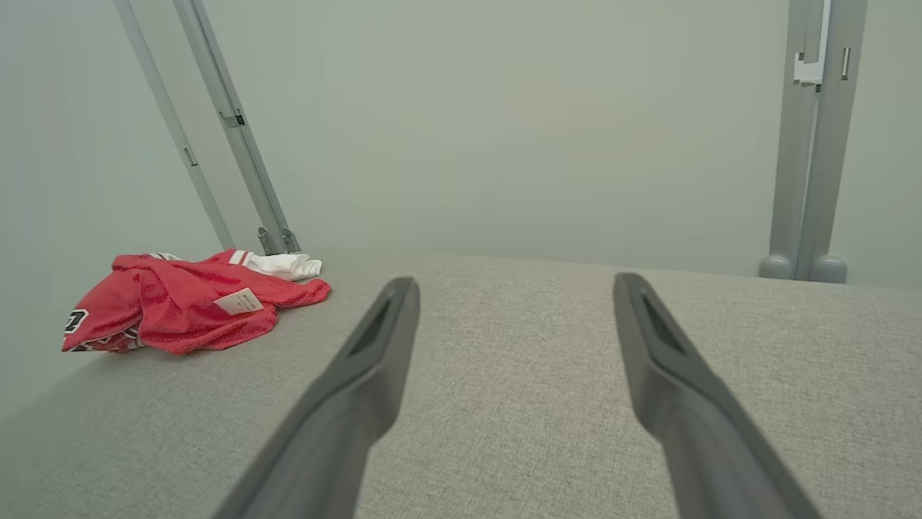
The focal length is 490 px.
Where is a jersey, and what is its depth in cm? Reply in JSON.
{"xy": [171, 306], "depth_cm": 42.4}
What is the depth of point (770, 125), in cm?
60.8
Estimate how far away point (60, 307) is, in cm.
73.1
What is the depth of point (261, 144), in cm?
102.5
